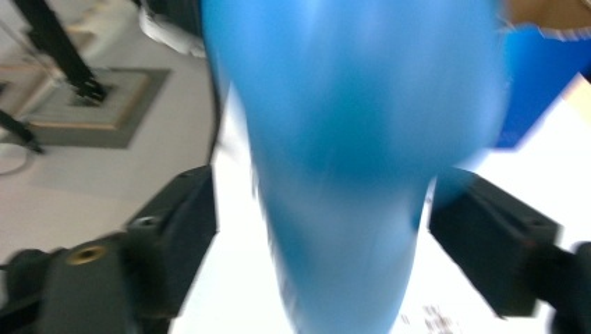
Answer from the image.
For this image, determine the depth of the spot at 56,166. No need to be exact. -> 1.2m
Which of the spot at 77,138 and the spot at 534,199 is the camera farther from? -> the spot at 77,138
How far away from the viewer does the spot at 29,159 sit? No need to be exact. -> 1.3m
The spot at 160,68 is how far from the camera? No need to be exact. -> 1.7m
